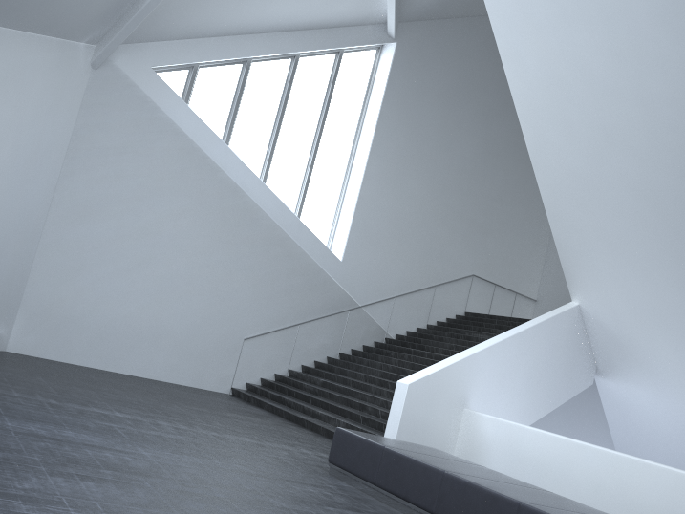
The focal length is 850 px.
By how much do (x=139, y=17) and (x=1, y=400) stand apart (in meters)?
8.24

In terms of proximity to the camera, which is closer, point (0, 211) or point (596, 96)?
point (596, 96)

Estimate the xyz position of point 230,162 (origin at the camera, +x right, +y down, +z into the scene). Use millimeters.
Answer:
(-2458, -2071, 18552)

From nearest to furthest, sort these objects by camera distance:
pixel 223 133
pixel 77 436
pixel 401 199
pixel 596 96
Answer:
1. pixel 77 436
2. pixel 596 96
3. pixel 223 133
4. pixel 401 199

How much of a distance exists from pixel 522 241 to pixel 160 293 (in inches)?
500

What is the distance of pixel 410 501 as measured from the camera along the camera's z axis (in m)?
8.73

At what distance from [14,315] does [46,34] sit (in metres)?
5.12

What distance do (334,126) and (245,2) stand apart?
16.3ft

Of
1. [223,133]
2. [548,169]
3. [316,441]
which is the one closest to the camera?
[316,441]

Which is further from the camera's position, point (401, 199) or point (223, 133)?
point (401, 199)

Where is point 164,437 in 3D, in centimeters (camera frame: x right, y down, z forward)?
(-207, 209, 988)

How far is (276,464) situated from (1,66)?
7612 mm

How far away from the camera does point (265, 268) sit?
19.4 m

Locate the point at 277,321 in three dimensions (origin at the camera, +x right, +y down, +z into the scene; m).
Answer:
(-1.52, 1.50, 19.84)

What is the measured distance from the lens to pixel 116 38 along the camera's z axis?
15.5 meters

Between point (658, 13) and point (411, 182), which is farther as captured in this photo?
point (411, 182)

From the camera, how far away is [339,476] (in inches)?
398

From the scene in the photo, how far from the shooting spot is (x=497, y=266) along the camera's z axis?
83.4 ft

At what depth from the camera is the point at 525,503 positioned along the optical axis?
24.4 ft

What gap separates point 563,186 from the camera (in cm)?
1538

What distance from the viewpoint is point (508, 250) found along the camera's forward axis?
2575cm

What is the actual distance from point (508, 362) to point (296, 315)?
620 centimetres

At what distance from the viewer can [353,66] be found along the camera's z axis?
21.6m
